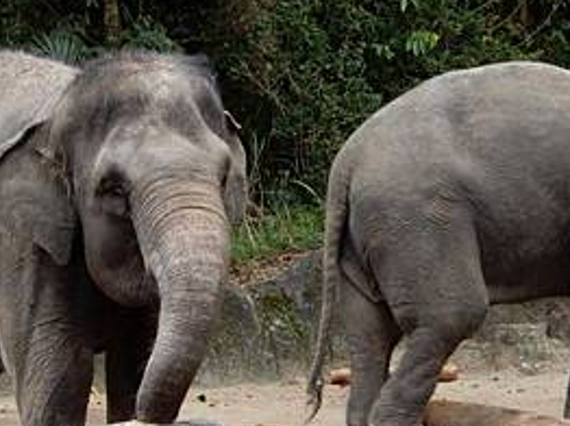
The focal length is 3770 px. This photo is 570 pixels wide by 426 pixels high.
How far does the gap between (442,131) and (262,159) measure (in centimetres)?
903

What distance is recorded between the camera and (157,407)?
9.67 metres

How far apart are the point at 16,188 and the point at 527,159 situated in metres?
5.17

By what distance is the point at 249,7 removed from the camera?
80.8 ft

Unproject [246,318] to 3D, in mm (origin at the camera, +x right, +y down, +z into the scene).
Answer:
(-209, 578, 20645)

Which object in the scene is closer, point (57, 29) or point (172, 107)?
point (172, 107)

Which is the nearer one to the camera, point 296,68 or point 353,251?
point 353,251

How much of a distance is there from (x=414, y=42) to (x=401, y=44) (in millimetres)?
413

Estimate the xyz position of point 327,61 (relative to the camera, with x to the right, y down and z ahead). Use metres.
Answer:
(0.27, -0.97, 24.29)

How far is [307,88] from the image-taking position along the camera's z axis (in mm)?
24168

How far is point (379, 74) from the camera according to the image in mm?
25261

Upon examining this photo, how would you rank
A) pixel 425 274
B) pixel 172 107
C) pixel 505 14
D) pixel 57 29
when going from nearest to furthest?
1. pixel 172 107
2. pixel 425 274
3. pixel 57 29
4. pixel 505 14

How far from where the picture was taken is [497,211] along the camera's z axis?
15.5 metres

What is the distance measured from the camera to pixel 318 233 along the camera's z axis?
22.6m

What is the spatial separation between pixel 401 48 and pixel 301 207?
1.72 meters

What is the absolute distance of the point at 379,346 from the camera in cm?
1594

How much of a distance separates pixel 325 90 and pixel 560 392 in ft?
14.9

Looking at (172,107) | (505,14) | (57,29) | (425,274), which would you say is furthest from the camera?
(505,14)

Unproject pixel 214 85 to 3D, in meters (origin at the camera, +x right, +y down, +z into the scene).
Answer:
(-0.20, -0.36, 10.54)

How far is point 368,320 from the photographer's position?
52.2ft

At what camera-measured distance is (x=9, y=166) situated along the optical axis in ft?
35.0

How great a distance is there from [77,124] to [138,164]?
464 millimetres

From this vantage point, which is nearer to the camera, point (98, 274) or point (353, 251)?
point (98, 274)
